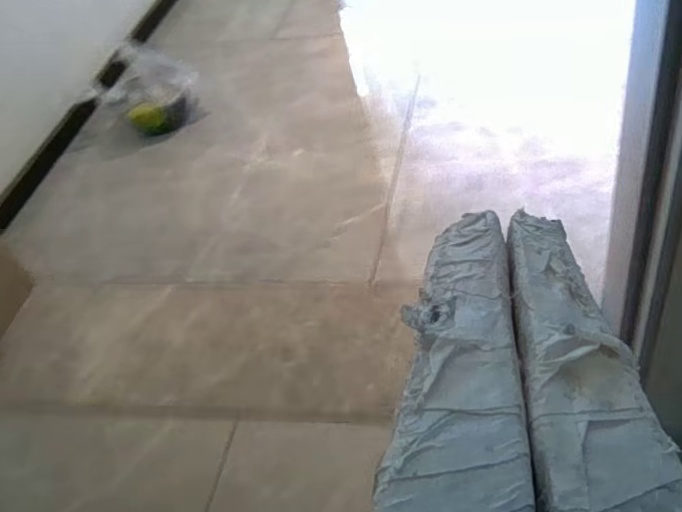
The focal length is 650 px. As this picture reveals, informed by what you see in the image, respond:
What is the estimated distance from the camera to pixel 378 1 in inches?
68.95

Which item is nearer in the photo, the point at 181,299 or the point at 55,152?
the point at 181,299

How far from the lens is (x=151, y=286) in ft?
3.870

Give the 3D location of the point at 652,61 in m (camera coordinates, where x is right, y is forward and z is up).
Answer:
(0.271, 0.534, 0.171)

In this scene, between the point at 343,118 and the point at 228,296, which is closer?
the point at 228,296

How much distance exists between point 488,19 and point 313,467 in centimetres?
118.8

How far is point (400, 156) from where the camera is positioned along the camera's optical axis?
127.9 centimetres

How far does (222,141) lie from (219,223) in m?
0.263

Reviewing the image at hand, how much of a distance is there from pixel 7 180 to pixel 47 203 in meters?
0.087

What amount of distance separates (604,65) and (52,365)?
1206mm

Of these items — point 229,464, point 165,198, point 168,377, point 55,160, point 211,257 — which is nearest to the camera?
point 229,464

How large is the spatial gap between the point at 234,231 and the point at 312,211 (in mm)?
146

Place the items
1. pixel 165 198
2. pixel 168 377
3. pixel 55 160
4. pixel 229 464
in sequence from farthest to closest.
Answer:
pixel 55 160, pixel 165 198, pixel 168 377, pixel 229 464

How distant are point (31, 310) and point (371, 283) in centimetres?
59.2

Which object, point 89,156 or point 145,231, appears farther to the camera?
point 89,156

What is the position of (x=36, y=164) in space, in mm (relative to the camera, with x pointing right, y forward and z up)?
(-631, 1480, 192)

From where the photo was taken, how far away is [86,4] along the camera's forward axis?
1.638 metres

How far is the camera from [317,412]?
0.926 metres

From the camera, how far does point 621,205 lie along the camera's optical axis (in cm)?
74.8

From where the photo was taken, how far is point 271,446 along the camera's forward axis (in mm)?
906

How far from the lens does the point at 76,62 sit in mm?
1607

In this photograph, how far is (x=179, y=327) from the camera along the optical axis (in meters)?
1.098

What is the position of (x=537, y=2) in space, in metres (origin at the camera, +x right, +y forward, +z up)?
(0.495, 1.593, 0.644)
